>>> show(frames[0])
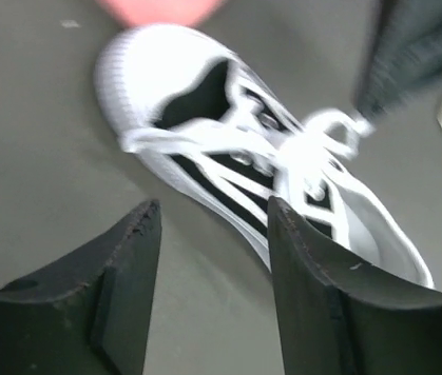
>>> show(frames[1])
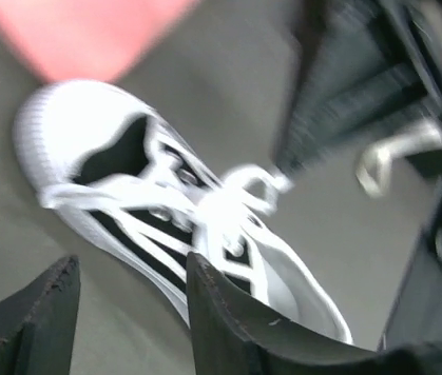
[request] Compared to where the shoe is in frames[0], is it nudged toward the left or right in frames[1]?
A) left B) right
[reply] A
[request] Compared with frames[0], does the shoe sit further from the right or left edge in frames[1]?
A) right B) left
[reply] A
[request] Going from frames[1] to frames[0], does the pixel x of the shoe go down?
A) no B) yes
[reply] A
